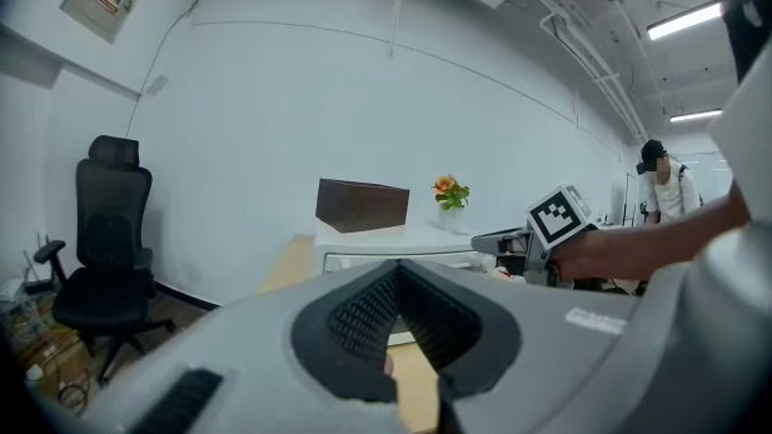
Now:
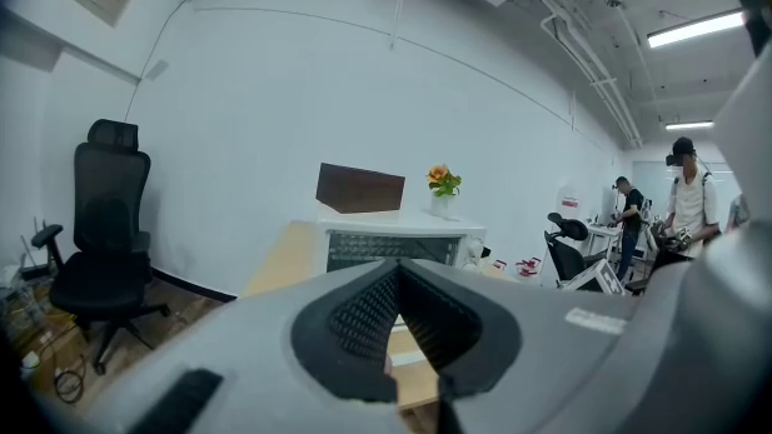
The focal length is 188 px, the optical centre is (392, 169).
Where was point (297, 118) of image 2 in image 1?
[297, 129]
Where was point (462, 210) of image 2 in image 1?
[470, 222]
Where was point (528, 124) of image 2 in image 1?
[532, 126]
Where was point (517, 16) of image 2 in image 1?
[515, 17]
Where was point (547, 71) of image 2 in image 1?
[548, 72]
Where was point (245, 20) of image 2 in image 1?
[243, 33]
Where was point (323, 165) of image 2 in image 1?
[322, 181]
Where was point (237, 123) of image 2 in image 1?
[237, 136]
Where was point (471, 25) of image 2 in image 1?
[469, 29]
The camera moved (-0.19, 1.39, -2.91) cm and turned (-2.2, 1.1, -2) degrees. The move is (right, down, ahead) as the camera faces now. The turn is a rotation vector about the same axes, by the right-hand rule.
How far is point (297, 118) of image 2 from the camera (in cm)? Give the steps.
Match in image 1: (297, 129)
Lens distortion: too large to triangulate
Depth by eye ≈ 108.5 cm
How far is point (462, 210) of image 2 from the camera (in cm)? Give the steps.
Match in image 1: (470, 222)
Lens distortion: small
With the camera's turn undone = (470, 222) rotated by (2.2, -1.1, 2) degrees = (463, 216)
Disparity in y = 216 - 210 = 6 px, too small to triangulate
Depth by eye ≈ 143.0 cm
